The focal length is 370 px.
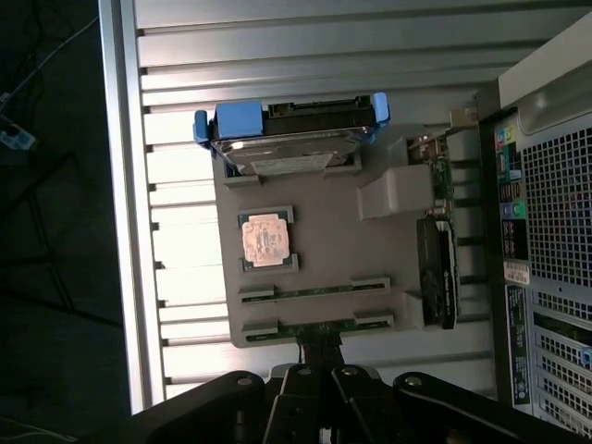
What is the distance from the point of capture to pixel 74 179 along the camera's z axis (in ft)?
3.833

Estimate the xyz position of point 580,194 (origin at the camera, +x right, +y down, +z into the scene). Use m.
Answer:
(0.206, -0.023, 0.259)

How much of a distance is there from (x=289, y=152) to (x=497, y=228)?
236 millimetres

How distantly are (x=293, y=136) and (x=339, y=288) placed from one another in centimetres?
18.4

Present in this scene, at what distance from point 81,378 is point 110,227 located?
1.653 feet

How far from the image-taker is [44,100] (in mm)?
1186

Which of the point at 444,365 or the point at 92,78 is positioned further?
the point at 92,78

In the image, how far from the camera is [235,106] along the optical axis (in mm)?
213

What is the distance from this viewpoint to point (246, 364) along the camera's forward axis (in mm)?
370

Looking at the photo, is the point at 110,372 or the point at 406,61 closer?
the point at 406,61

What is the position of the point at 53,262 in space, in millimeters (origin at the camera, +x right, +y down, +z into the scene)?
(-780, 115, 1165)

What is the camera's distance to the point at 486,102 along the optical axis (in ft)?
1.108

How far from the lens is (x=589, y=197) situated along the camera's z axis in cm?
24.8

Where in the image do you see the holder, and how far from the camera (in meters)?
[343,250], 0.363 meters

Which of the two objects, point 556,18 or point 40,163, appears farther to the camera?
point 40,163

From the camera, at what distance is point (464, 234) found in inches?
14.66

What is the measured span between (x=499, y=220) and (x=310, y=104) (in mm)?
246

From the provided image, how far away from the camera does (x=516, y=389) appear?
0.357m
